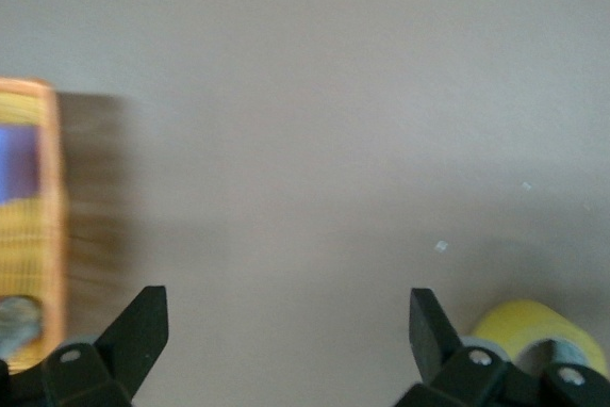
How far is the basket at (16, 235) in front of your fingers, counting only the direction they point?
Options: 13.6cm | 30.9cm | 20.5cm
20.5cm
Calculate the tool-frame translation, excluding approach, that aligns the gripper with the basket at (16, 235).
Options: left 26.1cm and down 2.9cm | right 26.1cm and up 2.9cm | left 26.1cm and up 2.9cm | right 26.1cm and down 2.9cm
left 26.1cm and down 2.9cm
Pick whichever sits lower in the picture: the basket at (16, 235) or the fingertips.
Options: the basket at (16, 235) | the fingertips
the fingertips
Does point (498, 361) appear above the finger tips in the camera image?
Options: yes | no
no
